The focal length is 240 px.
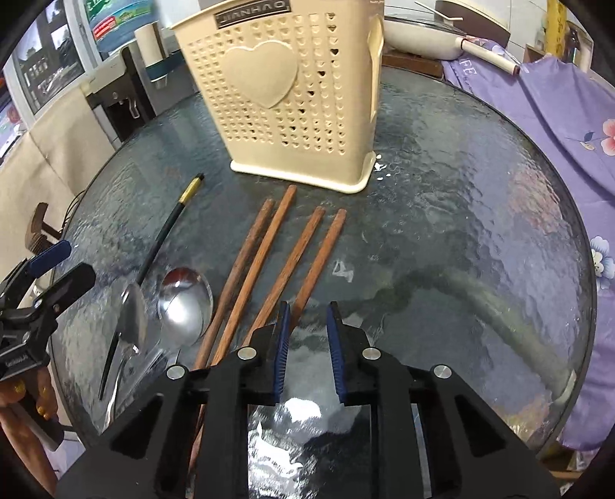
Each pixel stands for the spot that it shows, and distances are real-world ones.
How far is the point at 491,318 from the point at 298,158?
18.5cm

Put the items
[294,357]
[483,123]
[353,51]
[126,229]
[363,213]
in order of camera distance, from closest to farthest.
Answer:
[353,51], [294,357], [363,213], [126,229], [483,123]

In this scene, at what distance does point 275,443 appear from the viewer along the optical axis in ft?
0.319

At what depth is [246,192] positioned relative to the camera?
7.96 inches

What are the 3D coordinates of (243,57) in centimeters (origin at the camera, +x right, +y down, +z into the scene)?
(-4.0, -12.0, 10.9)

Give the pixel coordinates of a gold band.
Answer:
[191, 190]

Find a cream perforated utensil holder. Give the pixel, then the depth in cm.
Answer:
(292, 100), 13.1 cm

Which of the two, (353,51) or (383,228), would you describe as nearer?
(353,51)

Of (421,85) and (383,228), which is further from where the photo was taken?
(421,85)

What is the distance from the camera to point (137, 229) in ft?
0.662

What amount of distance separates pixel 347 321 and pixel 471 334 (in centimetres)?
8.3

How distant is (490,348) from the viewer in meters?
0.107

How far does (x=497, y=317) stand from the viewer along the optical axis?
116 mm

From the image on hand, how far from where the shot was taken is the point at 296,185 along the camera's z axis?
0.197 meters

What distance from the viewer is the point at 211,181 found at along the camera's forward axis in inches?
8.63

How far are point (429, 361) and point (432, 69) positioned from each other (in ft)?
2.373

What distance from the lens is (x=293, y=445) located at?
0.096m

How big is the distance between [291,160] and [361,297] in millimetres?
119

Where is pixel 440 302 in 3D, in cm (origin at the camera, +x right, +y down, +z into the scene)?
(8.4, 3.5, 13.0)
